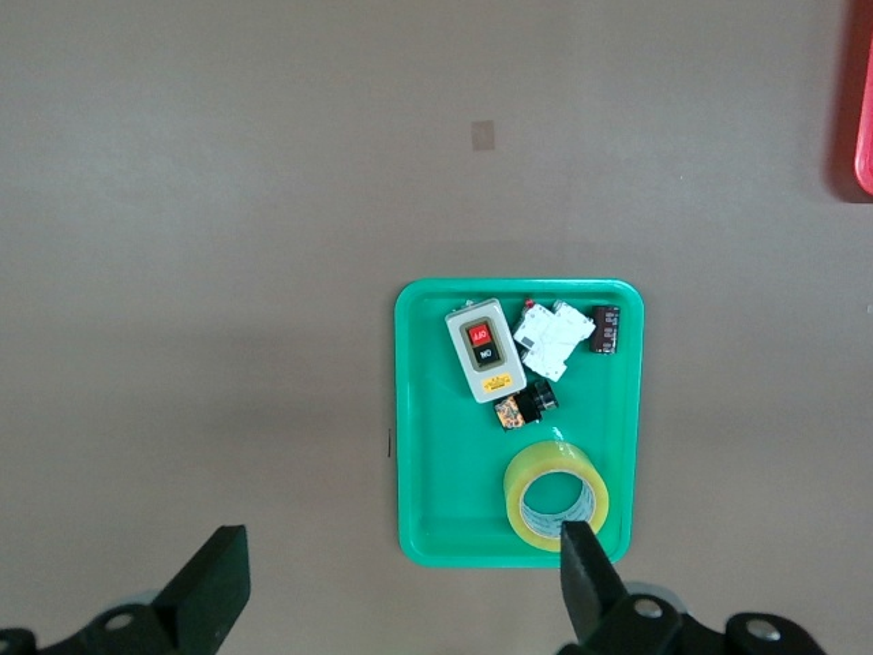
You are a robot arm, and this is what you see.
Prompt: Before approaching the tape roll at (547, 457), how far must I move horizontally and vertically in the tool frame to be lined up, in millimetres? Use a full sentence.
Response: The in-plane displacement from the gripper axis to the tape roll at (547, 457) amounts to 125 millimetres to the right and 107 millimetres down.

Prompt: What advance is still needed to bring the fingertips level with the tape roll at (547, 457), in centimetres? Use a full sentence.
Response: Along the tool axis, the tape roll at (547, 457) sits beyond the tool tip by 39.8 centimetres.

